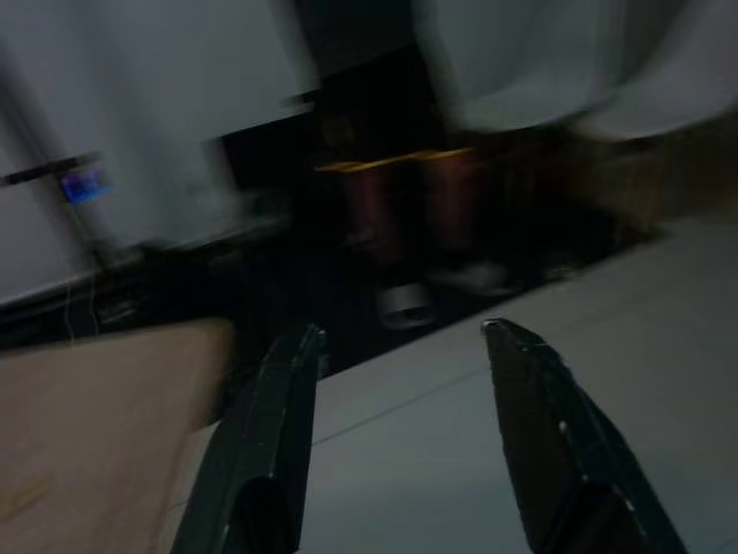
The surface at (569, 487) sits 7 cm from the camera.
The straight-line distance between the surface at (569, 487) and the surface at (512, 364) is 3 cm.
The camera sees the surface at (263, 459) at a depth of 7 cm.
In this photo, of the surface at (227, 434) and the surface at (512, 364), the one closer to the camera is the surface at (227, 434).
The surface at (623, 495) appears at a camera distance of 6 cm.
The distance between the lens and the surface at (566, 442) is 7 cm.
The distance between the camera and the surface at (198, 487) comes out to 7 cm.
